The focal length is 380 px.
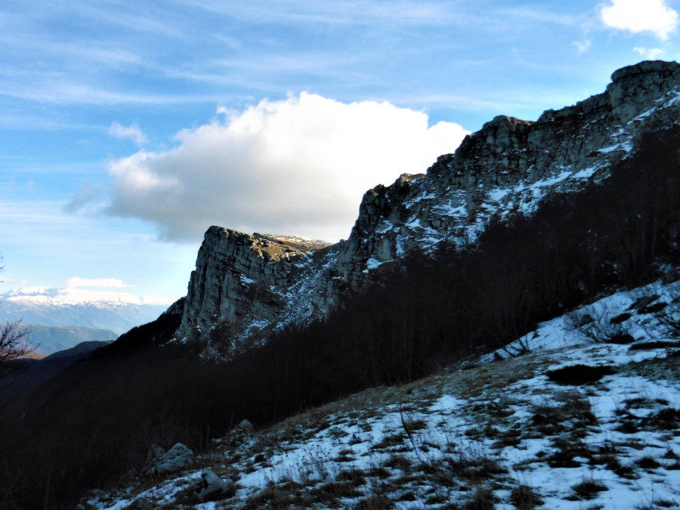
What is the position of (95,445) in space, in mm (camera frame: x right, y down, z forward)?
(-41829, 32584, 64500)

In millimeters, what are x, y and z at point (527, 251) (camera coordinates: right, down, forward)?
(26048, -421, 52500)

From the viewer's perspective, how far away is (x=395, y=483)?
7.74 metres

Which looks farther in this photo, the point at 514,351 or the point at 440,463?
the point at 514,351

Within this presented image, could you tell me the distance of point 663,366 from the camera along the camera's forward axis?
11.5m

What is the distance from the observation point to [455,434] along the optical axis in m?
10.5

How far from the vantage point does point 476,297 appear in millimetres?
42219

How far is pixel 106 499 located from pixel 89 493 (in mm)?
16742

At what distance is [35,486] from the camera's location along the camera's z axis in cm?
4359

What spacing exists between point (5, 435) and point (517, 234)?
284 feet

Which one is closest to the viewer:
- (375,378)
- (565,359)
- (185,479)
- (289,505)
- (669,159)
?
(289,505)

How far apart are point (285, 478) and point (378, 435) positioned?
3.52 m

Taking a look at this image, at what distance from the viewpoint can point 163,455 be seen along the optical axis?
19656 mm

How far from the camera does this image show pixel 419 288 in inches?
2502

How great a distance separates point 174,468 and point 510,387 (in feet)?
47.0

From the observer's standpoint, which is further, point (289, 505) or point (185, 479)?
point (185, 479)

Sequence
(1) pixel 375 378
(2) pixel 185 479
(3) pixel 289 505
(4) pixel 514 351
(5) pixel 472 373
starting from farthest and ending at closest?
(1) pixel 375 378 > (4) pixel 514 351 > (5) pixel 472 373 > (2) pixel 185 479 > (3) pixel 289 505

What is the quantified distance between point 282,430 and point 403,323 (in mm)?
36166

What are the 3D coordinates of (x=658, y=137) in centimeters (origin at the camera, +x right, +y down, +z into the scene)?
(5651, -2078, 6688)

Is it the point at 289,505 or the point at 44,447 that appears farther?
the point at 44,447

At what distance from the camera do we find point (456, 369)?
25.4 m

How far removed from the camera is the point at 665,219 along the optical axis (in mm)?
39312

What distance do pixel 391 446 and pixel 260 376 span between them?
68.0 meters
